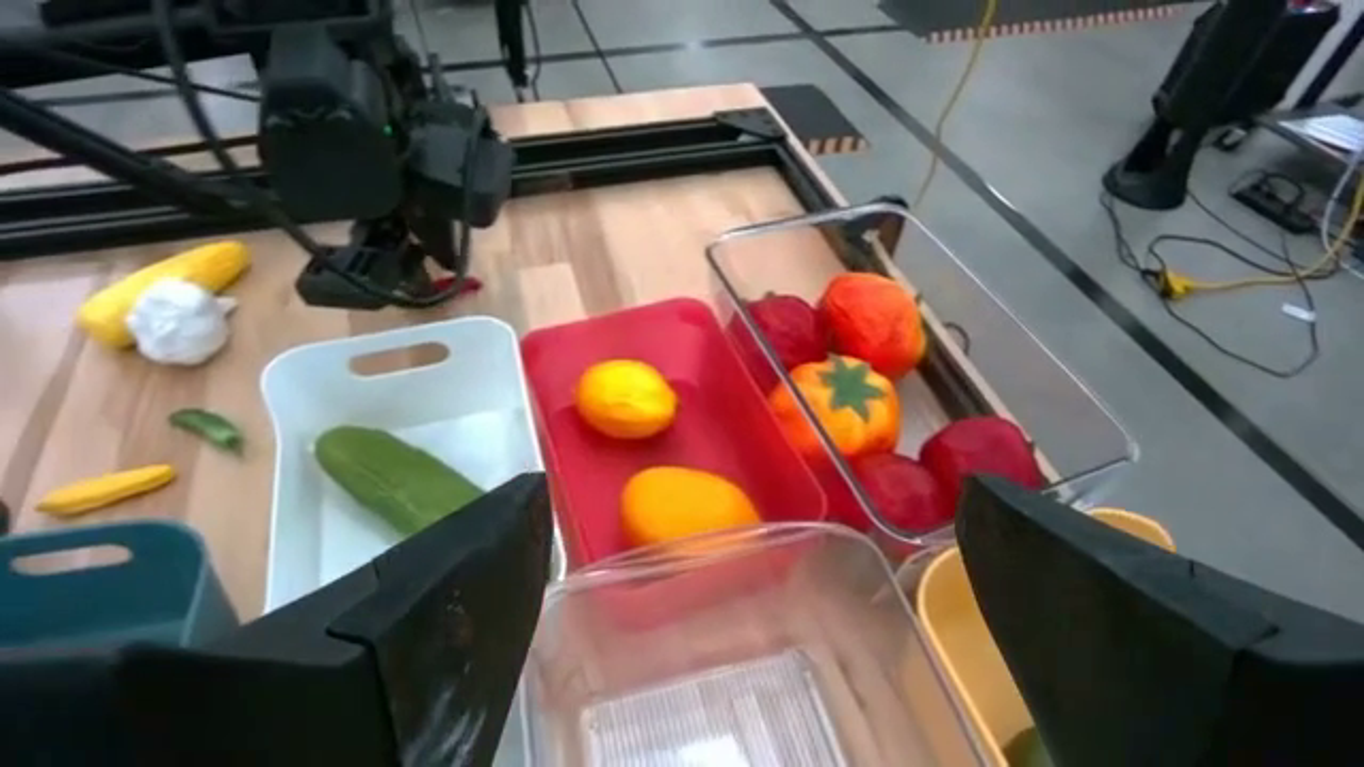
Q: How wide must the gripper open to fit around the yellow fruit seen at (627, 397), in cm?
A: around 6.4 cm
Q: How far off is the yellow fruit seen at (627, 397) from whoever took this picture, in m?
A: around 0.431 m
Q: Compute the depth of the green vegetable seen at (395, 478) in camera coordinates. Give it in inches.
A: around 15.0 in
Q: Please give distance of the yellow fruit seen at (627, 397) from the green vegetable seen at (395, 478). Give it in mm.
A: around 141 mm
